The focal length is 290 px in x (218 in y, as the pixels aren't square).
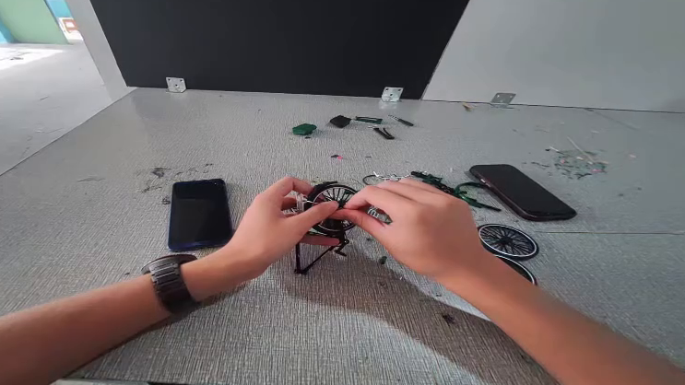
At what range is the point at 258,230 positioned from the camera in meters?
0.233

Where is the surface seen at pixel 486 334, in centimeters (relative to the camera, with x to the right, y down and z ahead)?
(12.6, 17.0, 27.9)

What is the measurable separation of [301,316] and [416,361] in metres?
0.104

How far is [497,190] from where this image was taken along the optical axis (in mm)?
486

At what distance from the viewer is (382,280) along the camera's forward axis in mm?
307

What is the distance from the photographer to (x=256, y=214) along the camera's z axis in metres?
0.247

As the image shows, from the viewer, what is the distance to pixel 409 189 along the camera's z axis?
26.1 centimetres

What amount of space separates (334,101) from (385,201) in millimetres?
629

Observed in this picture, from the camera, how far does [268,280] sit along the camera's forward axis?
0.907 feet

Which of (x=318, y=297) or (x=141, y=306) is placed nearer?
(x=141, y=306)

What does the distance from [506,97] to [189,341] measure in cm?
99.7

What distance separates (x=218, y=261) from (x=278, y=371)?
0.125 m

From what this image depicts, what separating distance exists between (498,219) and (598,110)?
2.450 feet

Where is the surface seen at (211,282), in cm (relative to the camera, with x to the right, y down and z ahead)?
(-10.5, 9.6, 20.8)

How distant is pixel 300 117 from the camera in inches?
25.62

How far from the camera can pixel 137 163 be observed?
0.415m

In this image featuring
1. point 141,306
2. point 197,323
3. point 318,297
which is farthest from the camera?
point 318,297

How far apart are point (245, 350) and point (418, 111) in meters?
0.755

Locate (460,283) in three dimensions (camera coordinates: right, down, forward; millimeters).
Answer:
(90, 95, 244)

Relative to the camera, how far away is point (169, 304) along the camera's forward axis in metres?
0.195

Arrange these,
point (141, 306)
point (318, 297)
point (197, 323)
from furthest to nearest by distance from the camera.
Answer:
1. point (318, 297)
2. point (197, 323)
3. point (141, 306)
